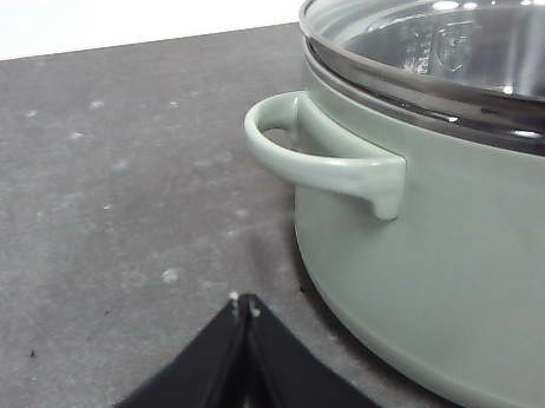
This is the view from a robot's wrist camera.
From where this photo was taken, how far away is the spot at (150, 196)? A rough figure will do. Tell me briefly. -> Around 40cm.
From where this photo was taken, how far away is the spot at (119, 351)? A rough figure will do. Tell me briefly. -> Around 28cm.
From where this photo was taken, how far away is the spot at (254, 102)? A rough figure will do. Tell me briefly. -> Around 54cm.
